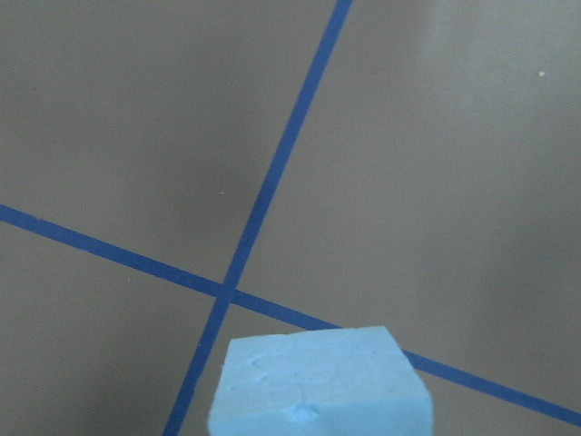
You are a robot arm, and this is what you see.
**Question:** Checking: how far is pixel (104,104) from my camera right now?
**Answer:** 27.5 centimetres

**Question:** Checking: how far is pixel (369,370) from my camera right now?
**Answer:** 10.2 centimetres

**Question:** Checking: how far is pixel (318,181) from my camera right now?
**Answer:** 29.3 centimetres

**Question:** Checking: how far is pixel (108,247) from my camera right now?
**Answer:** 27.9 centimetres

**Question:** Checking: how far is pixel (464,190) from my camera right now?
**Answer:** 30.6 centimetres

